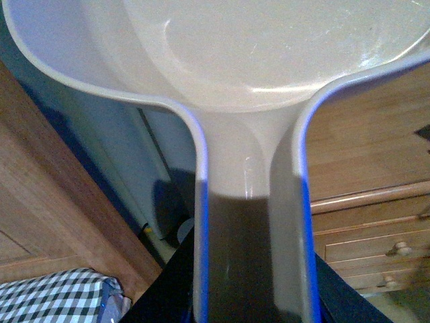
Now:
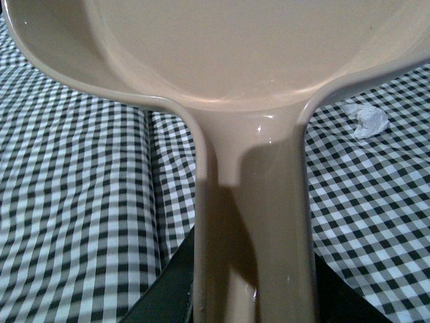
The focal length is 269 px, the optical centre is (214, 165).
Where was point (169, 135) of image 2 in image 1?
hidden
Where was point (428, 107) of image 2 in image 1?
out of view
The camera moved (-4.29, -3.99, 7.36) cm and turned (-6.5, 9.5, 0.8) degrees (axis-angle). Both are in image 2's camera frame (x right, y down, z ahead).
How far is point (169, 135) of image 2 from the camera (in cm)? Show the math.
In image 1: hidden, so can't triangulate
Depth ~ 48.6 cm
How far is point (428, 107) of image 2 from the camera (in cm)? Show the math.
In image 1: out of view, so can't triangulate
Depth ~ 45.4 cm
